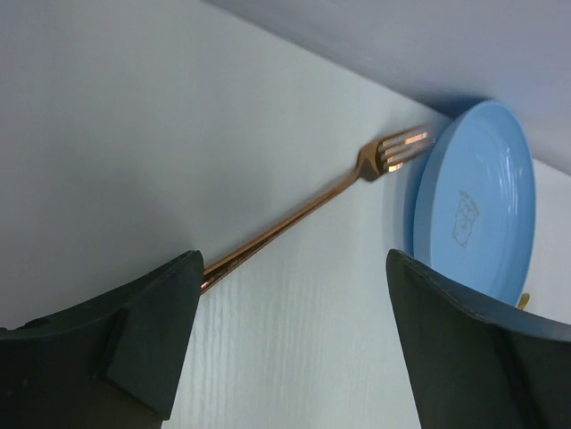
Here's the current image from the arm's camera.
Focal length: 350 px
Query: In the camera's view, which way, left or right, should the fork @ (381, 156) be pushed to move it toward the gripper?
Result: Left
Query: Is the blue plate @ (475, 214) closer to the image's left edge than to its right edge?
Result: No
